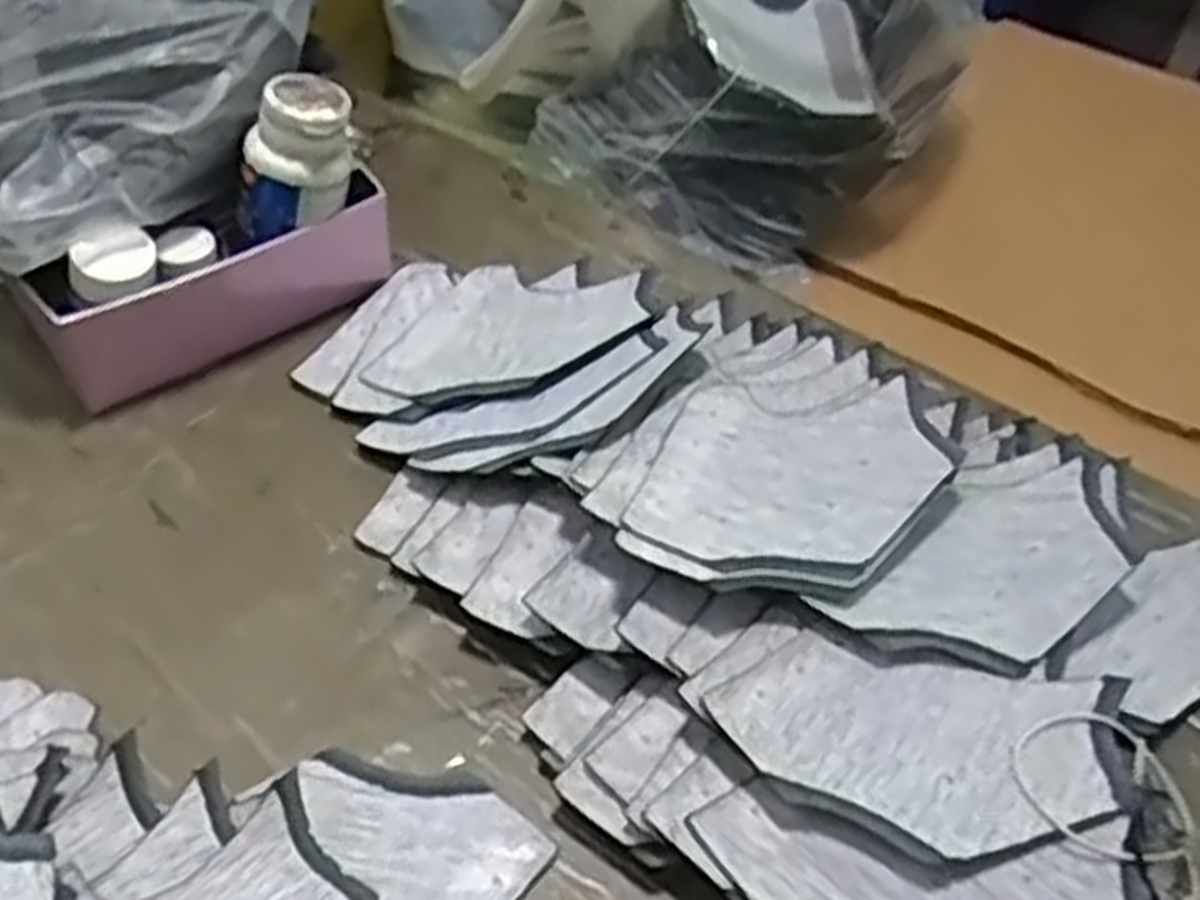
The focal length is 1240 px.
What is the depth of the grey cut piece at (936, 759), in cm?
42.4
